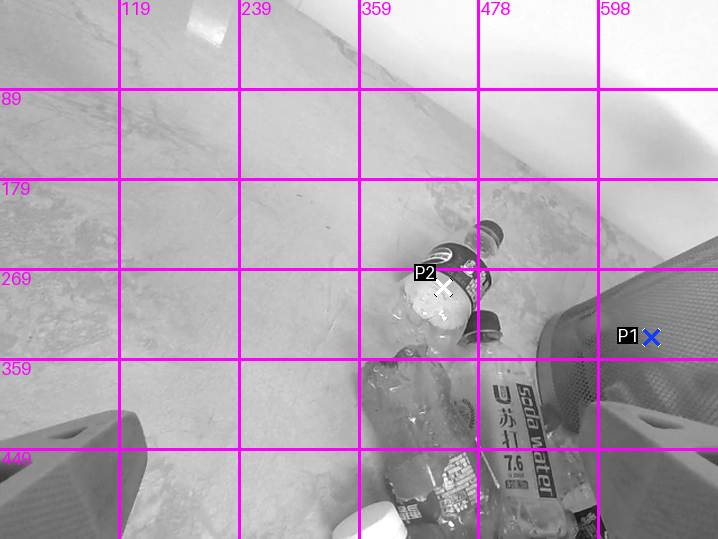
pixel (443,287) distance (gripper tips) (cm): 24
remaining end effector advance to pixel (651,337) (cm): 21
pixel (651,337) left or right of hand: right
